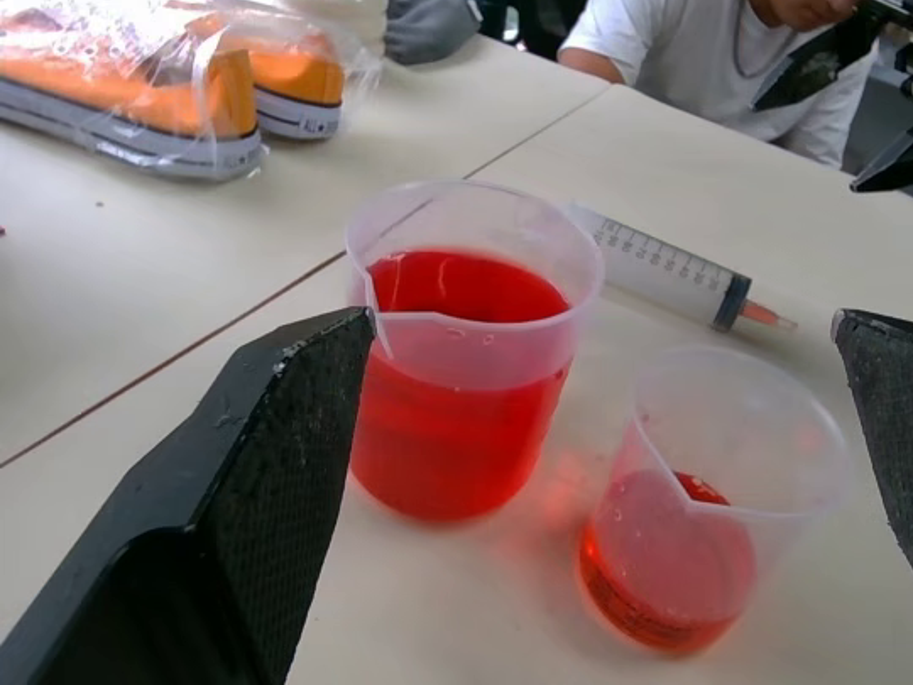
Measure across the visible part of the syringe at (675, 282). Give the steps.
Actual size ~ 3.6 cm
Opposite edges: (665, 306), (689, 252)
Size in the image = sqrt((689 - 665)**2 + (306 - 252)**2) = 59 px
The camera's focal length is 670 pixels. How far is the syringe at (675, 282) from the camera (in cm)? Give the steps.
Distance = focal length * actual size / size in the image = 670 * 3.6 / 59 = 40.9 cm
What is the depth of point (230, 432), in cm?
6.3
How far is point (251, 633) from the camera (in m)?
0.06
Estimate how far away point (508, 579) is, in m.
0.24
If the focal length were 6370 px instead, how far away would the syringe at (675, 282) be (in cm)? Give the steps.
Distance = focal length * actual size / size in the image = 6370 * 3.6 / 59 = 388.7 cm
